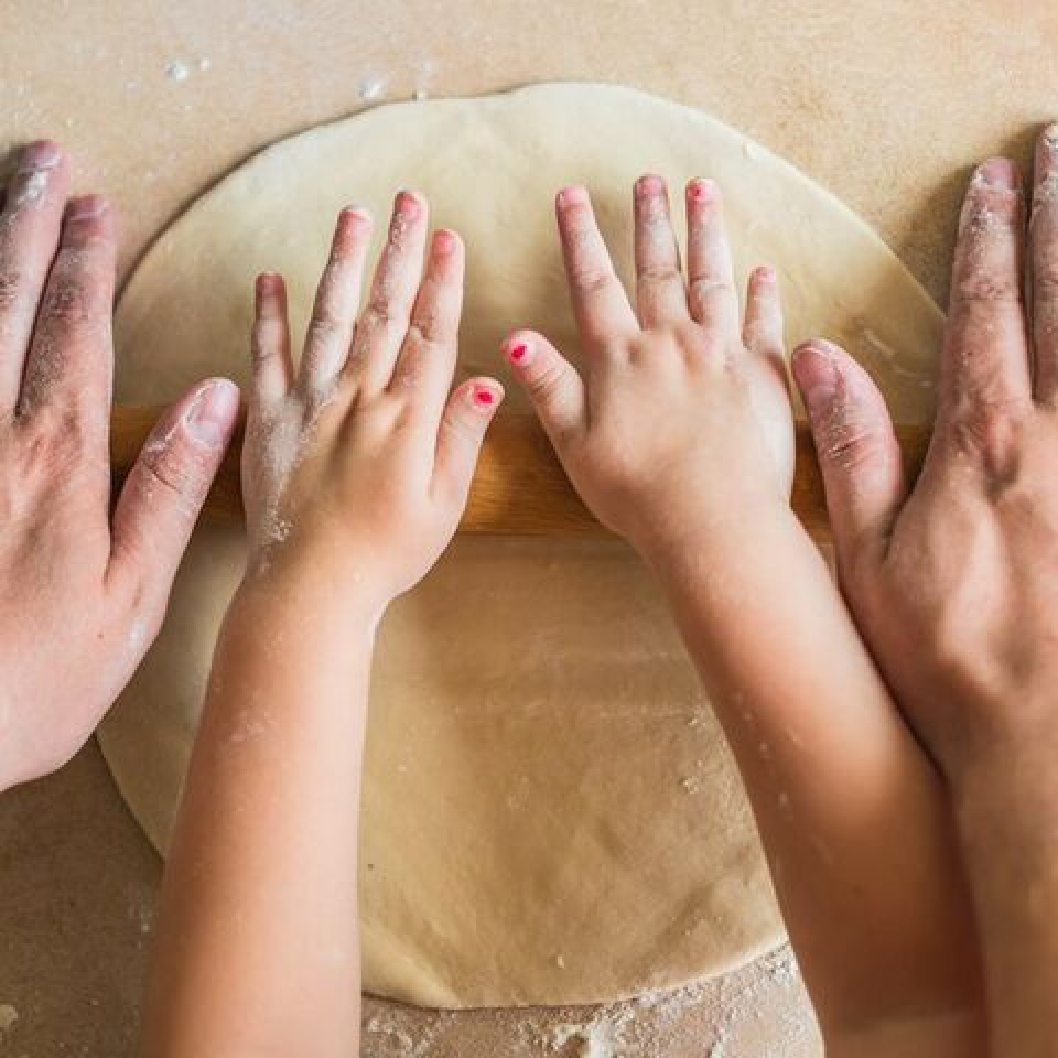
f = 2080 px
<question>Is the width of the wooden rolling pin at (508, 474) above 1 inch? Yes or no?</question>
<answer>Yes</answer>
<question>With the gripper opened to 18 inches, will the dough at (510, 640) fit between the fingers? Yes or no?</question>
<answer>Yes</answer>
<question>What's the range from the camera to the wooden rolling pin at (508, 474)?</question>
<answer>I'd say 25 inches.</answer>
